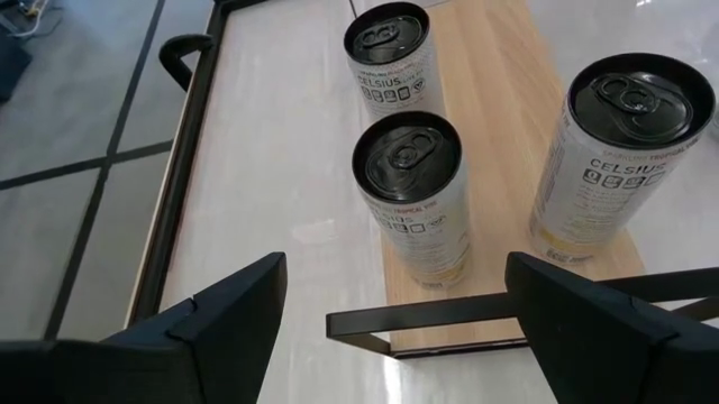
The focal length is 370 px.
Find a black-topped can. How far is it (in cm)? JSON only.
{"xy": [637, 110], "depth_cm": 16.0}
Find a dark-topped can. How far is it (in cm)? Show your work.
Pixel: (388, 35)
Endpoints: (352, 70), (435, 55)
Apparent size = √((435 - 352)² + (70 - 55)²) = 84 px
Real size ≈ 5.1 cm
Depth = focal length × real size / apparent size = 370 × 5.1 / 84 = 22.5 cm
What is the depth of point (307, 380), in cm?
32.5
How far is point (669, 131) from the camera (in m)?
0.155
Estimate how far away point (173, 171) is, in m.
0.493
